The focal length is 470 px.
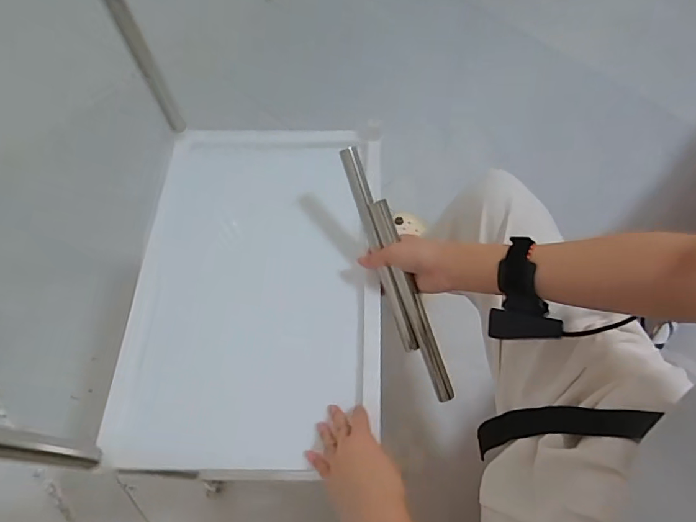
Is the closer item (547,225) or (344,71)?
(547,225)

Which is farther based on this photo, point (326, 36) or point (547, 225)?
point (326, 36)

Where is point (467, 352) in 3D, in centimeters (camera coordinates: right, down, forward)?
(26.7, 20.2, 103.3)

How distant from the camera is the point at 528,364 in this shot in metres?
0.507

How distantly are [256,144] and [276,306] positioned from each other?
0.772ft

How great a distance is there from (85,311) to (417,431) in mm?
972

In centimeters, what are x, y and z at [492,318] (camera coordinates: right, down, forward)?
(14.9, 5.8, 47.2)

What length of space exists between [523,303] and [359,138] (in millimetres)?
341

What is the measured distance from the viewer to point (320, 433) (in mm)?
508

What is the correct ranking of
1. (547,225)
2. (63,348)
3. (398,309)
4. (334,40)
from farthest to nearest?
(334,40), (63,348), (547,225), (398,309)

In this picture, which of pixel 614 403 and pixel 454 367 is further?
pixel 454 367

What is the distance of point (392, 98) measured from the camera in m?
1.426

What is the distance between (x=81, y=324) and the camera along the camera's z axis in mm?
1053

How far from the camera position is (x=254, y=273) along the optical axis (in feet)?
2.203

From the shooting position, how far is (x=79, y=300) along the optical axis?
1.062 m

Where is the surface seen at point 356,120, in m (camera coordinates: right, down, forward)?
(0.028, -0.412, 1.361)

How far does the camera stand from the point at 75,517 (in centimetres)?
88.9

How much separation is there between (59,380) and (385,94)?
1.101 m

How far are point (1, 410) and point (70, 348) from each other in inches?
6.26

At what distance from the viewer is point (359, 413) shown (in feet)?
1.663

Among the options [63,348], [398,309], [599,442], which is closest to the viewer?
[599,442]

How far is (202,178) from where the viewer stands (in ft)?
2.141

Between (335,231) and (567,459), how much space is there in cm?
38.2
